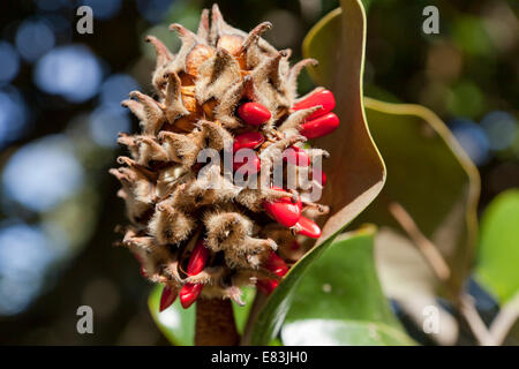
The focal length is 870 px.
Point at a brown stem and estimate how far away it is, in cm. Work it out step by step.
Pixel: (215, 323)
Edges: (208, 299), (222, 345)
Span in pixels = √((222 − 208)² + (345 − 299)²) = 48 px
Actual span ≈ 1.4 cm
Depth = focal length × actual span / span in pixels = 870 × 1.4 / 48 = 25.4 cm
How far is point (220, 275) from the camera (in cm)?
24.0
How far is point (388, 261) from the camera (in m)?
0.357
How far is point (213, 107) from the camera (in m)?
0.237
